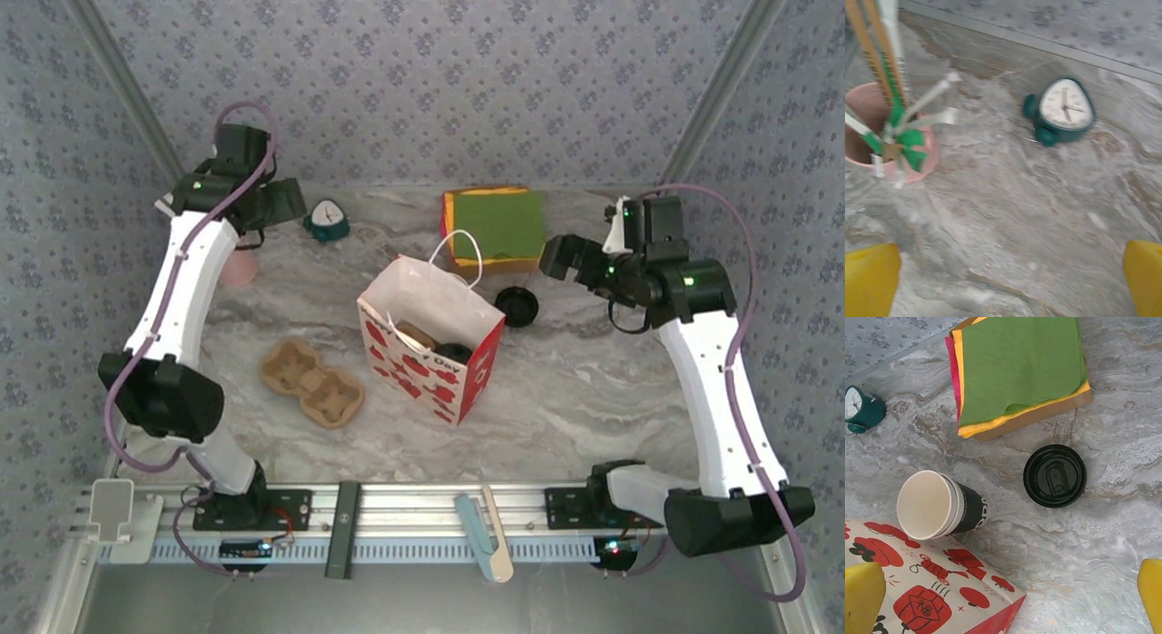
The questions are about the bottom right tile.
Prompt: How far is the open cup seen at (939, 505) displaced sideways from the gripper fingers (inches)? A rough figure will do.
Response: left 3

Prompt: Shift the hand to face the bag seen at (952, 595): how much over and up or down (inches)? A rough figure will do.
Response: left 2 and down 6

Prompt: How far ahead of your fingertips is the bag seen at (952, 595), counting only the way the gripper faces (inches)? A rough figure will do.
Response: 5

